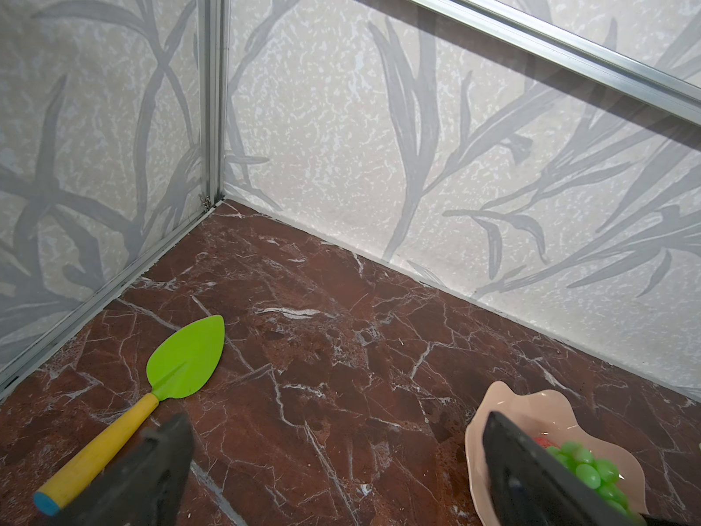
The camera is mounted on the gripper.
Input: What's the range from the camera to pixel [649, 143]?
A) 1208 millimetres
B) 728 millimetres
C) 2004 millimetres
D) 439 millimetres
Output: D
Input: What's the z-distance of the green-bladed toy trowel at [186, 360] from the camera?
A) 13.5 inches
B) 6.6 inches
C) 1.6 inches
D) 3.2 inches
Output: A
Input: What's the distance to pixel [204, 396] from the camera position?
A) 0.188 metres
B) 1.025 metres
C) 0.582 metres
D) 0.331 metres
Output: D
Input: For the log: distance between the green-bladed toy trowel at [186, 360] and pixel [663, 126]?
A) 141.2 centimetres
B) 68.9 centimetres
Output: B
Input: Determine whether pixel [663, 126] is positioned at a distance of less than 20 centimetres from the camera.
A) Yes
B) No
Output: B
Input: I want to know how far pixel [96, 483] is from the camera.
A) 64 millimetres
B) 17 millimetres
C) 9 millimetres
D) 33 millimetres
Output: A
